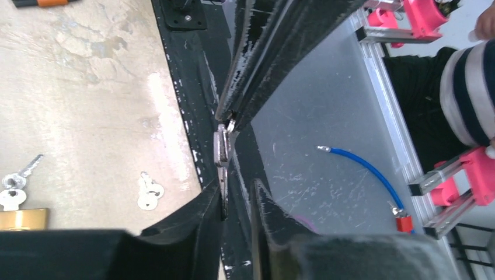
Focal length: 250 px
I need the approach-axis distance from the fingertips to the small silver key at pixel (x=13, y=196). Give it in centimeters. 5.1 centimeters
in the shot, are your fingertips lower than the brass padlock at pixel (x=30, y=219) no
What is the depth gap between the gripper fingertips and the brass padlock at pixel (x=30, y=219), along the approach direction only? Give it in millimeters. 31 millimeters
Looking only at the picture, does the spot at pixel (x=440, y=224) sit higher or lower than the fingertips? lower
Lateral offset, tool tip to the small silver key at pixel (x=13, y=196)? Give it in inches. 9.5 inches to the left
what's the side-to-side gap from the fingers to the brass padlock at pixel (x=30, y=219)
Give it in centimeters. 21.9 centimeters to the left
